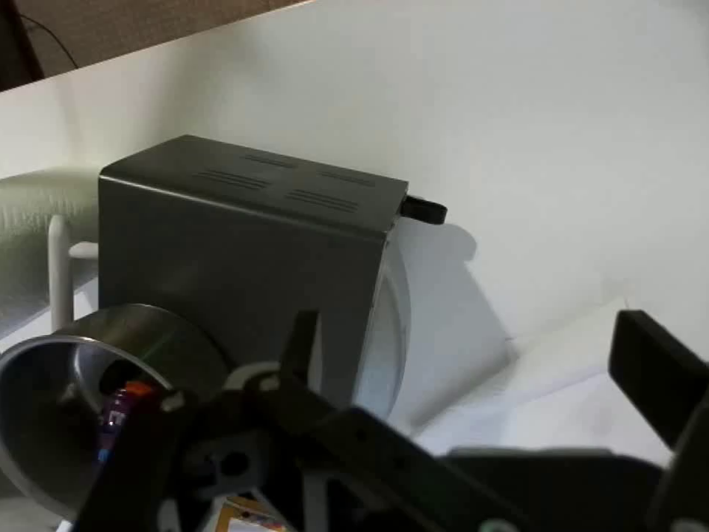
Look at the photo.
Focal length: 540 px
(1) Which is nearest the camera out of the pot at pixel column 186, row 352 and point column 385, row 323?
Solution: the pot at pixel column 186, row 352
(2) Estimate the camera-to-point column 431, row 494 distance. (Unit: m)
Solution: roughly 0.075 metres
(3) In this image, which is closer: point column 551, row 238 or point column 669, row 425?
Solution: point column 669, row 425
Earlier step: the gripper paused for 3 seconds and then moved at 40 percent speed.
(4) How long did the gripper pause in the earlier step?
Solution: The gripper paused for 3 seconds.
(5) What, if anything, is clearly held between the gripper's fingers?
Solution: Nothing that can be seen
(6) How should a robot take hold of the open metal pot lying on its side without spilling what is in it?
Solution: Grip it firmly by the rim or handle and turn it upright slowly so the contents stay inside.
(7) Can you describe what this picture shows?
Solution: A grey metal box-shaped appliance with vent slots and a black handle sits on a white surface beside an open metal pot with a colourful item inside, with dark gripper parts in the foreground.
